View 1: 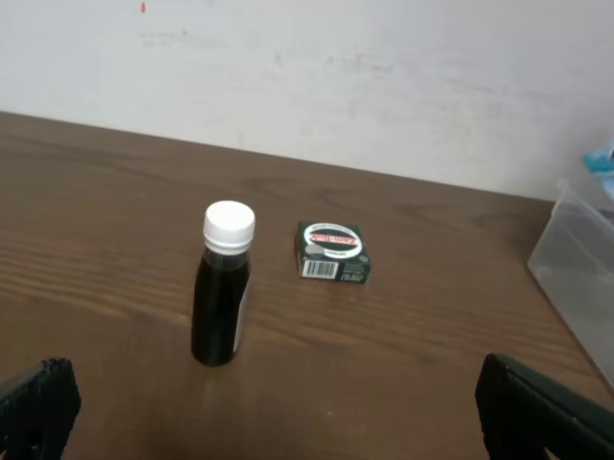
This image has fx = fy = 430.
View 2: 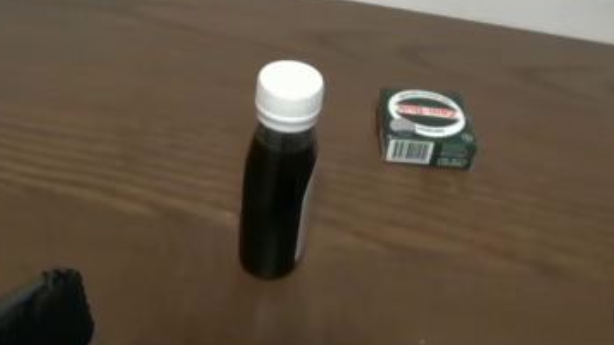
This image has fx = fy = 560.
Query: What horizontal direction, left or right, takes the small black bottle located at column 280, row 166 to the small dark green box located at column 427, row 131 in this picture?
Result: Right.
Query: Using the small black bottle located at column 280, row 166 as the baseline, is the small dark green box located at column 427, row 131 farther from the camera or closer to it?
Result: Farther.
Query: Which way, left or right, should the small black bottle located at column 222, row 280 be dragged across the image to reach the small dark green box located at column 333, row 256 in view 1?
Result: Right.
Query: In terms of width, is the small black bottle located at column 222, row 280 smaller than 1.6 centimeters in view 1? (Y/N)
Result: N.
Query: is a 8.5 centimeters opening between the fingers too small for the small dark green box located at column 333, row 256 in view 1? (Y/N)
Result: N.
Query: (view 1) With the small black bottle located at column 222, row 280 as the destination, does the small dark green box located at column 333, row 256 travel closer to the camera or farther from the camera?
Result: Closer.
